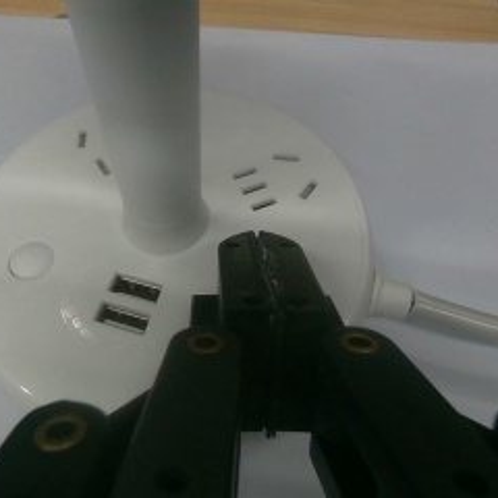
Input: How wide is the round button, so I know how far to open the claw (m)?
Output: About 0.012 m, judging by the image.
